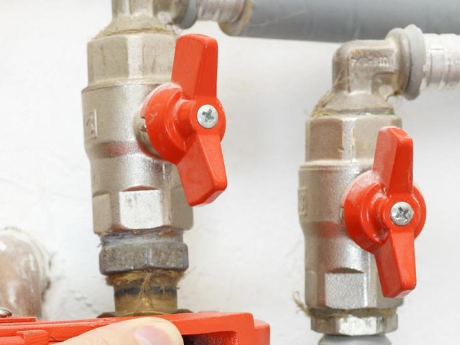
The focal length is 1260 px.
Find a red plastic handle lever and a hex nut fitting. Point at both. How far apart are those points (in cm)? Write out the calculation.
Red plastic handle lever: at (388, 211), depth ~ 41.0 cm
Hex nut fitting: at (142, 252), depth ~ 43.5 cm
Difference across the image ~ 8.1 cm
Depth difference = 43.5 - 41.0 = 2.5 cm
Total distance = sqrt(difference across the image**2 + depth difference**2) = sqrt(8.1**2 + 2.5**2) = 8.5 cm
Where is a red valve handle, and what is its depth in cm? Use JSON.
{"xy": [190, 120], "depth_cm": 39.1}
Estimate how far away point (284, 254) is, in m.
0.518
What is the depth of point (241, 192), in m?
0.513
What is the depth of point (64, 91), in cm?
49.6
